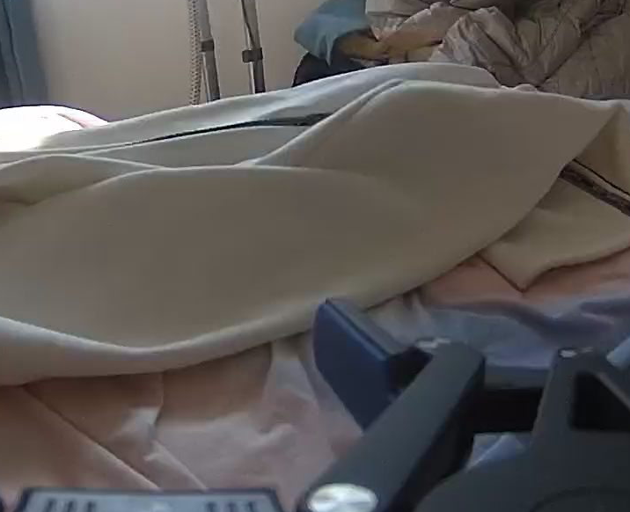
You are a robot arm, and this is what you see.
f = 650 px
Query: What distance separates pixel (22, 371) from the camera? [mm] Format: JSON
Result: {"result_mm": 308}
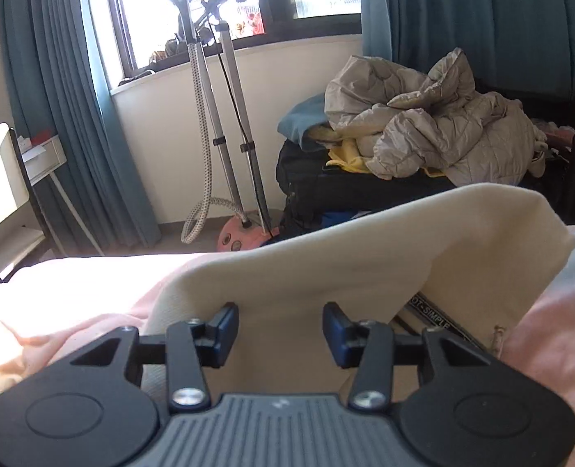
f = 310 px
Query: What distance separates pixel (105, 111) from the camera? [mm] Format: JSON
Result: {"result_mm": 1176}
